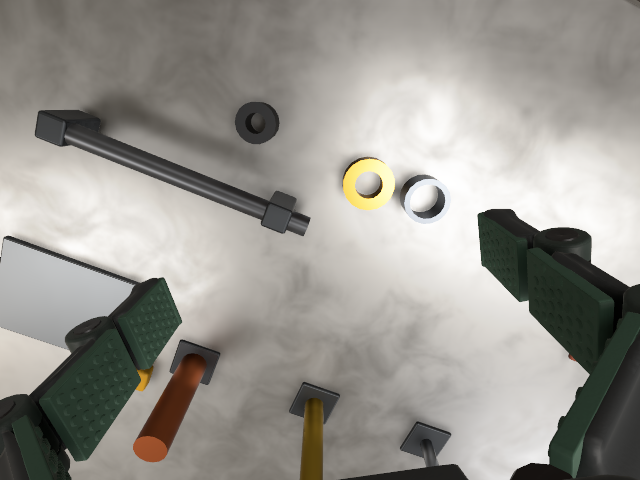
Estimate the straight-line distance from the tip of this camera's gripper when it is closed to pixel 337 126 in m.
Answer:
0.247

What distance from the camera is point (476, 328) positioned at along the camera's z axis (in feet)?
1.492

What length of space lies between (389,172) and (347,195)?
1.85 inches

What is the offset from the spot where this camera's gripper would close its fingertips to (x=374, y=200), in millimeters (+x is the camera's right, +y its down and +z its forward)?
(55, -54, 217)

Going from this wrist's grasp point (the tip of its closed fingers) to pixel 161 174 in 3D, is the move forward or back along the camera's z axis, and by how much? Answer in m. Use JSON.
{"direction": "forward", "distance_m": 0.175}

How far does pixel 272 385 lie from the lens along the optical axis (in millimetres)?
487

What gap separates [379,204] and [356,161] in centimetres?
4.9

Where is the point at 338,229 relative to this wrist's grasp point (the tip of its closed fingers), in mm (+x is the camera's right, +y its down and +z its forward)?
(20, -25, 247)

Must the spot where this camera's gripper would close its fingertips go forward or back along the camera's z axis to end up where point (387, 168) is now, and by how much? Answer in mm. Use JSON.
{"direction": "forward", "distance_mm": 206}

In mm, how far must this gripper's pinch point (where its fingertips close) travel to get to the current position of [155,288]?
71

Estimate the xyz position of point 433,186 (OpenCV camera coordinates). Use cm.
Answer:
(11.9, -5.6, 39.9)

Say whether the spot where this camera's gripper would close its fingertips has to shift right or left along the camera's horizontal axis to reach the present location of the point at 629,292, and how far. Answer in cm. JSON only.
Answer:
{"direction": "right", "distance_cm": 7.2}

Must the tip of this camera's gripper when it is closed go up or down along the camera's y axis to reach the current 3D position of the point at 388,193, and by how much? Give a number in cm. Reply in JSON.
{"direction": "up", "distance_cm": 6.0}

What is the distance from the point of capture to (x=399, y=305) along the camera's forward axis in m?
0.446

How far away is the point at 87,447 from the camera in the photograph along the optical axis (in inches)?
4.45

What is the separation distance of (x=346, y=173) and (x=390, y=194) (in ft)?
0.162

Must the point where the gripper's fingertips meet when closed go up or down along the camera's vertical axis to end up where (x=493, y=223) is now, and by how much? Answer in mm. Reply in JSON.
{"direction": "up", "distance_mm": 20}

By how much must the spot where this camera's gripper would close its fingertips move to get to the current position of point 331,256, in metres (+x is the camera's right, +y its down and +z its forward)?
(0.013, 0.005, 0.257)

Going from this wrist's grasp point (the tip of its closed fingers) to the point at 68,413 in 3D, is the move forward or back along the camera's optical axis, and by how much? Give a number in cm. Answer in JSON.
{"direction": "back", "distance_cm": 6.2}

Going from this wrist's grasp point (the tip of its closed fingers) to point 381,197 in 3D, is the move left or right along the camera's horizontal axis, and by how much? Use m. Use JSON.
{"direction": "right", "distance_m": 0.062}
